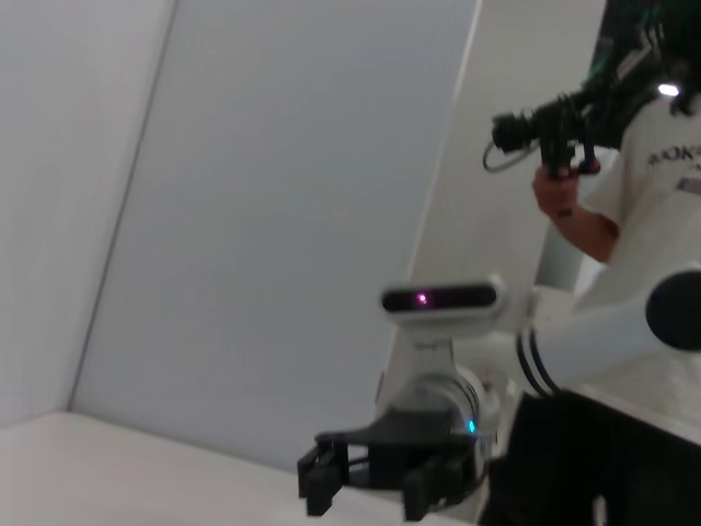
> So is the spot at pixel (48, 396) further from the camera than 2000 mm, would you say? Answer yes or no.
no
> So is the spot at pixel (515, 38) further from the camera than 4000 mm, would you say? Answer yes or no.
no
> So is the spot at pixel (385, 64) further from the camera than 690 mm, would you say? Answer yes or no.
yes
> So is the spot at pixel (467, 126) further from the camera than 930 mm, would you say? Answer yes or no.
yes
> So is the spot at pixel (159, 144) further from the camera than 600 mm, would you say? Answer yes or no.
yes
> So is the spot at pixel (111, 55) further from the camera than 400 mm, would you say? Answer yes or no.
yes
